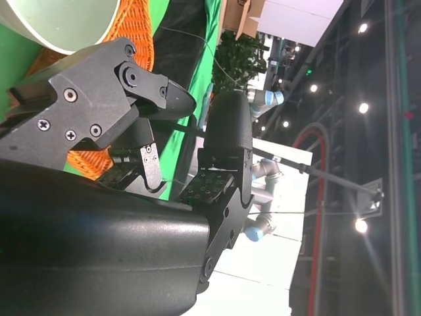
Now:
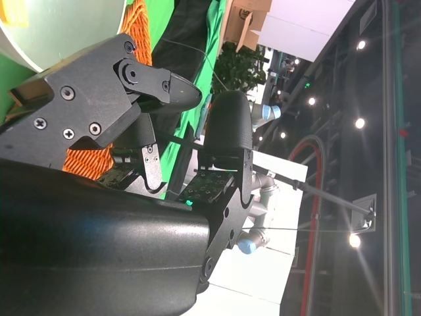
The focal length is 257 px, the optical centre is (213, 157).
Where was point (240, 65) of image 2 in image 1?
[240, 54]
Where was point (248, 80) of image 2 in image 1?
[248, 69]
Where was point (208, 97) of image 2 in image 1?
[210, 87]
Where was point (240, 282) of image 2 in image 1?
[248, 269]
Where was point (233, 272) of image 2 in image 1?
[241, 260]
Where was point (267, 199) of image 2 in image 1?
[272, 186]
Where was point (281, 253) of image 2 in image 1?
[288, 240]
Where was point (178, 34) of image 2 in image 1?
[177, 21]
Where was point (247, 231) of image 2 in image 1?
[254, 218]
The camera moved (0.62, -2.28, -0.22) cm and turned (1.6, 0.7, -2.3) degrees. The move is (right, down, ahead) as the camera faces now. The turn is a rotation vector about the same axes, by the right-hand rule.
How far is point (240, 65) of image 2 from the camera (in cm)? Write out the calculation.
Match in image 1: (240, 54)
Lens distortion: small
Corrected for the turn = (240, 54) rotated by (-1.6, -0.7, 2.3) degrees = (240, 63)
Disparity in y = 63 - 65 = -2 px, too small to triangulate
Depth ≈ 401.7 cm
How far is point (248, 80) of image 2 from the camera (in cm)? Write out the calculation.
Match in image 1: (248, 69)
Lens distortion: small
Corrected for the turn = (248, 69) rotated by (-1.6, -0.7, 2.3) degrees = (248, 78)
Disparity in y = 78 - 80 = -2 px, too small to triangulate
Depth ≈ 415.1 cm
